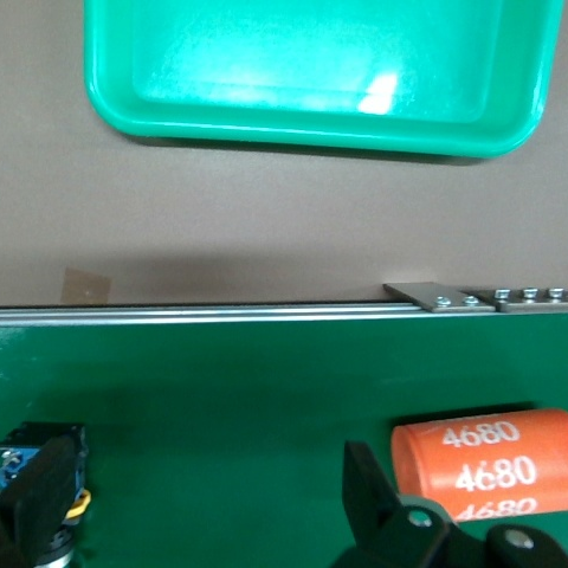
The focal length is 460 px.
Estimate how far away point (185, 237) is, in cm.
28.4
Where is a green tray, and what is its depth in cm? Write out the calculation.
Location: (407, 76)
Edge pixels: (85, 78), (548, 78)
Apparent span = 548 − 85 = 463 px
True span ≈ 25.2 cm
Distance = focal length × true span ÷ apparent span = 460 × 25.2 ÷ 463 = 25.0 cm
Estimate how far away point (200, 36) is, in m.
0.261
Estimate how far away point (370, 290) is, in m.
0.293
